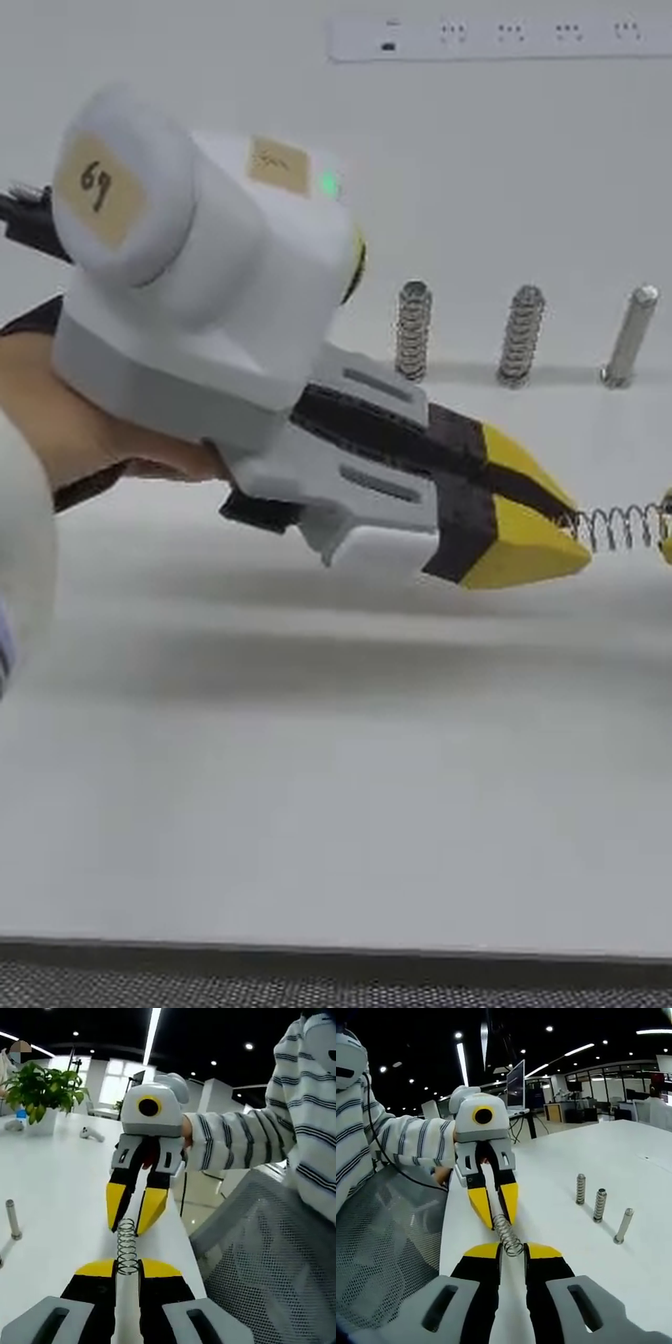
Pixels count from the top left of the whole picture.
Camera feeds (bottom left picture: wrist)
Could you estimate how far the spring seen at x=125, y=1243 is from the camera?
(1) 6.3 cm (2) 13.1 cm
2
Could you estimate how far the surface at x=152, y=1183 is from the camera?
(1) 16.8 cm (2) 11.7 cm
1
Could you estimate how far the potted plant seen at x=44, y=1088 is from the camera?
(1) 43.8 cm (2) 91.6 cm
1
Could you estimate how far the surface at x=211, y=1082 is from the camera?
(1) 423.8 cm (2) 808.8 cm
1
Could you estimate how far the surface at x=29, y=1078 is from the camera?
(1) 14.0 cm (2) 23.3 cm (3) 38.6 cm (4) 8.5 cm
3
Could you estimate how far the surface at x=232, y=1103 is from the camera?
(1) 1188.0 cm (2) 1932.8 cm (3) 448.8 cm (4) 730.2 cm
3
